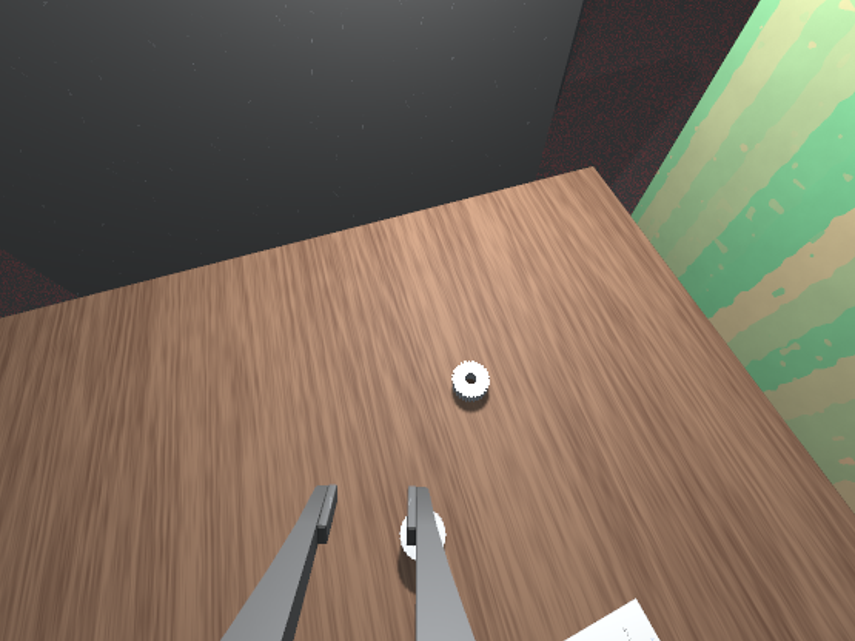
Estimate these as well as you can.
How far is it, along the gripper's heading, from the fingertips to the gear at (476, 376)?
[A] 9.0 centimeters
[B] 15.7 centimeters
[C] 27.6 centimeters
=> [C] 27.6 centimeters
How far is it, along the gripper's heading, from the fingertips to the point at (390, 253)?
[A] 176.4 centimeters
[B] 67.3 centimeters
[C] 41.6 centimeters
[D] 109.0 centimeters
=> [C] 41.6 centimeters
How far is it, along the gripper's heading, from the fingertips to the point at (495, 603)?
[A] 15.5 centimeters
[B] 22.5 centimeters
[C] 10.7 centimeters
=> [A] 15.5 centimeters
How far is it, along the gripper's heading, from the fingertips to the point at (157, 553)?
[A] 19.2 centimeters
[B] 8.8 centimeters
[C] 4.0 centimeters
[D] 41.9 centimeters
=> [A] 19.2 centimeters
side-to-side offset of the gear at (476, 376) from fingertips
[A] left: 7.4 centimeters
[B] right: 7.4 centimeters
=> [B] right: 7.4 centimeters
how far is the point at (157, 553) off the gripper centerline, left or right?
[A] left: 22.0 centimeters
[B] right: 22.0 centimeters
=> [A] left: 22.0 centimeters
